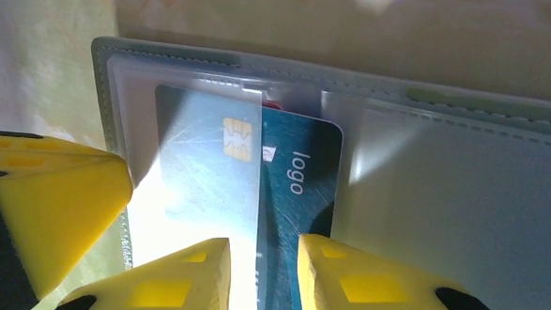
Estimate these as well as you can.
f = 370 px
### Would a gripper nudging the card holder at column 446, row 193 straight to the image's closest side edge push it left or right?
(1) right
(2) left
1

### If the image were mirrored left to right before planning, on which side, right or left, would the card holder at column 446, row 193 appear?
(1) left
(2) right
1

